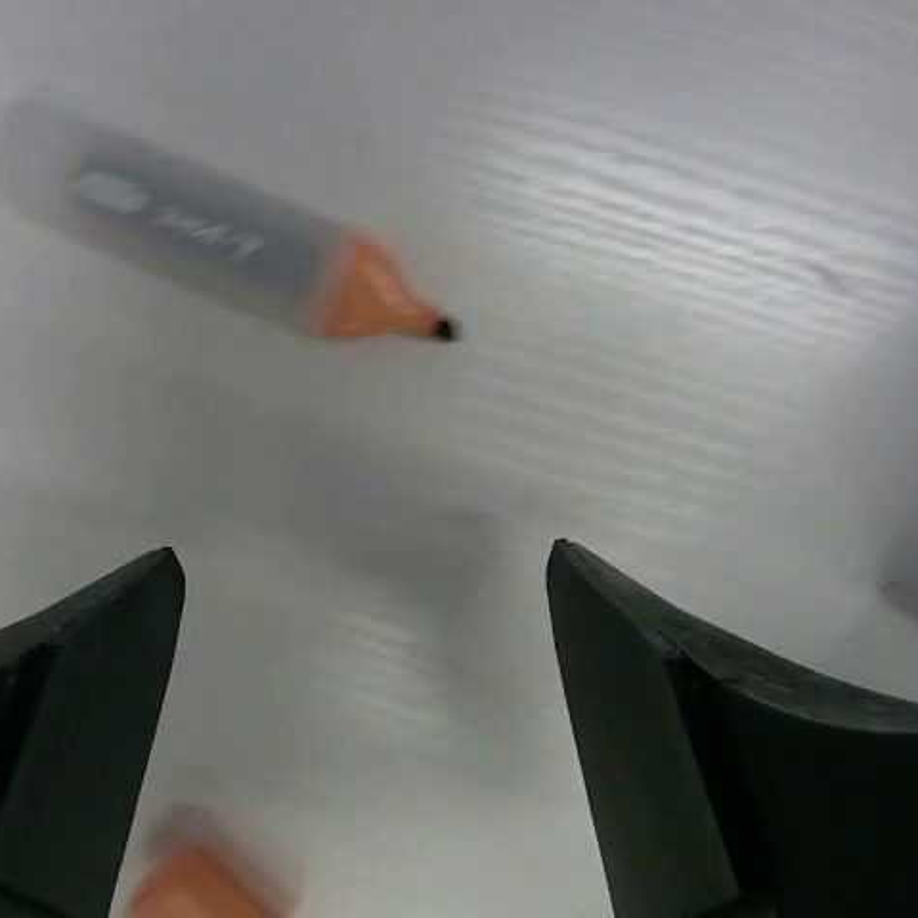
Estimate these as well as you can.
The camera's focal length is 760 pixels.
Please find the distance between the orange pen at (159,209) and the gripper's fingertips.
Answer: roughly 90 millimeters
How far is the fingertip position from the orange nib at (192,884)?
Answer: roughly 103 millimeters
